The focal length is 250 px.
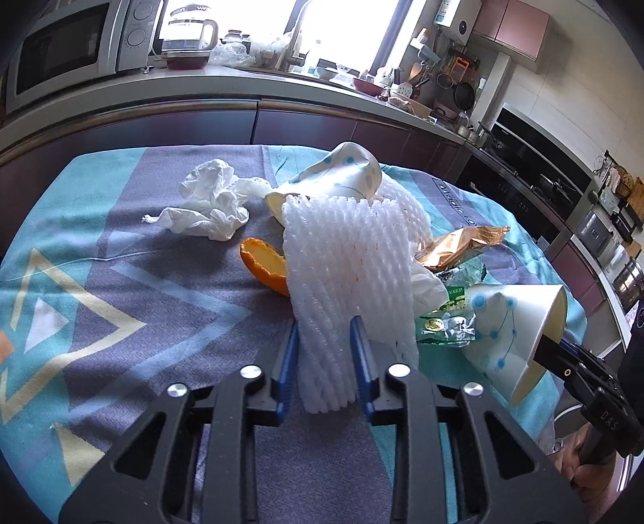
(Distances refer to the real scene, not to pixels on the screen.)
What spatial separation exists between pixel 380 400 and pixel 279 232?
162mm

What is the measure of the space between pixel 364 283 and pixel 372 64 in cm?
177.1

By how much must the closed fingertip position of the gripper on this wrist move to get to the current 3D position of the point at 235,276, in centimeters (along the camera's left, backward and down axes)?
(5.9, -2.8, -2.5)

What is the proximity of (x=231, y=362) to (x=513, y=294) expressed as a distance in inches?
7.32

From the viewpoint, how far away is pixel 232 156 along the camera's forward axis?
0.885 feet

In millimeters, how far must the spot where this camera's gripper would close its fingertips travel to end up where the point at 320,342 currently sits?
25

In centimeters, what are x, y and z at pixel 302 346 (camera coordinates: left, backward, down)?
(1.0, -10.5, 3.7)

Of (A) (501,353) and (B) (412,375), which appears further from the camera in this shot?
(A) (501,353)

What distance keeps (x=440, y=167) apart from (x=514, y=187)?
0.51 metres

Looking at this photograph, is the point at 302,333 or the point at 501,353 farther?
the point at 501,353

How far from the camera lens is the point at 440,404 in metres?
0.06

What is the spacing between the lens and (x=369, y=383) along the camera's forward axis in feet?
0.24

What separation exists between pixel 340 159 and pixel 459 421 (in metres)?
0.19

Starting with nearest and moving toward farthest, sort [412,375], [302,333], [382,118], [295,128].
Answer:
[412,375]
[302,333]
[295,128]
[382,118]

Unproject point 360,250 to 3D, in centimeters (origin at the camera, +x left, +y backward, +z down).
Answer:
(-1.7, -11.8, -0.5)

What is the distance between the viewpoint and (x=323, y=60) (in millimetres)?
992

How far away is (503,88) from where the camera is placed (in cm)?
120.4

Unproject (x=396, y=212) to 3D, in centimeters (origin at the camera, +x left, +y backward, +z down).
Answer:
(-4.0, -13.0, -2.7)

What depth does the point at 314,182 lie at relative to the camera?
0.18m

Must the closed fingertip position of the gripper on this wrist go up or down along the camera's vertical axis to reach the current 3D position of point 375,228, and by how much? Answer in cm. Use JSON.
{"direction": "up", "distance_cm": 5.1}

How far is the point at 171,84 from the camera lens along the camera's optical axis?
0.994 ft

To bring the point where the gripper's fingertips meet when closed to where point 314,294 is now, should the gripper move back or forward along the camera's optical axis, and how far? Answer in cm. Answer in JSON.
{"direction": "back", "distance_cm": 2.0}

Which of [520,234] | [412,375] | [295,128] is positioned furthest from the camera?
[295,128]

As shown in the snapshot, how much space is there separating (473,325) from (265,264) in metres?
0.15

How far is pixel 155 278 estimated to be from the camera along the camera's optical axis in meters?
0.13

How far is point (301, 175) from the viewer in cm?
19.8

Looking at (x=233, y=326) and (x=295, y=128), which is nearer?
(x=233, y=326)
